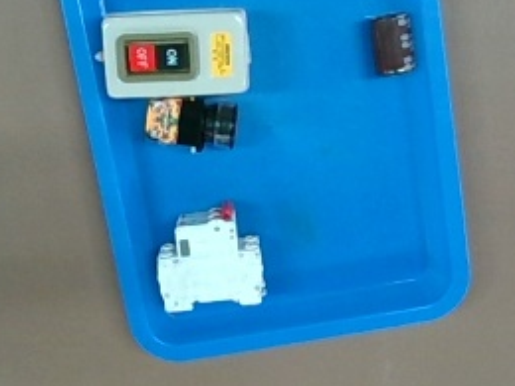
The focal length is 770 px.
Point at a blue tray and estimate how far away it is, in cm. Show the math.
Location: (339, 173)
Opposite edges: (92, 150), (447, 91)
Apparent size = √((447 - 92)² + (150 - 91)²) = 360 px
True size ≈ 26.3 cm
Depth = focal length × true size / apparent size = 770 × 26.3 / 360 = 56.3 cm
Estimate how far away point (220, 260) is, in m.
0.575
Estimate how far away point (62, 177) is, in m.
0.598
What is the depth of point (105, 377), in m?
0.634
